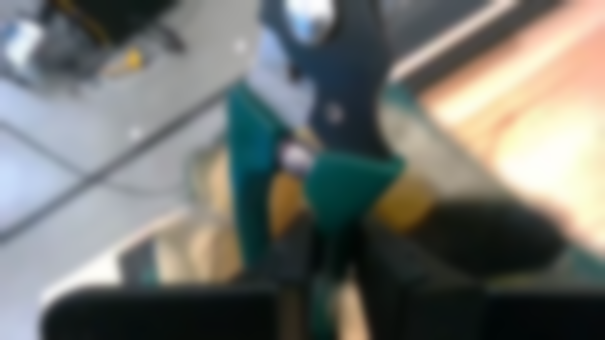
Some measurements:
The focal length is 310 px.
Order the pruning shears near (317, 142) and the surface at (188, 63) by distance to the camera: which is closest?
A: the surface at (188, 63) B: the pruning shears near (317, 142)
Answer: B
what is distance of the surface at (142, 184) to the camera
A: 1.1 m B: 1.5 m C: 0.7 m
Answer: B
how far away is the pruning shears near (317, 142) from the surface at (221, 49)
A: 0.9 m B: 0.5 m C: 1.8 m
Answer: C
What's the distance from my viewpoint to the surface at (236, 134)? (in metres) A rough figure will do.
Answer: 0.1 m
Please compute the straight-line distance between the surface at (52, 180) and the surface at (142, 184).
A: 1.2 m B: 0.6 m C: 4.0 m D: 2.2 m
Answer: B
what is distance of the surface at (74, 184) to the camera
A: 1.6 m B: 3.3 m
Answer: A
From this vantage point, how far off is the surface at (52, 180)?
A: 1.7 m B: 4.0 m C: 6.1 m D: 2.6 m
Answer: A
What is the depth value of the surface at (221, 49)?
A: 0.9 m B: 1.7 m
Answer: B
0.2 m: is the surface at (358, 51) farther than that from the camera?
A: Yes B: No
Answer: B
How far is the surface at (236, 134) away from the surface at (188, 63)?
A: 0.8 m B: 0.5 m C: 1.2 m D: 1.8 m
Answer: D
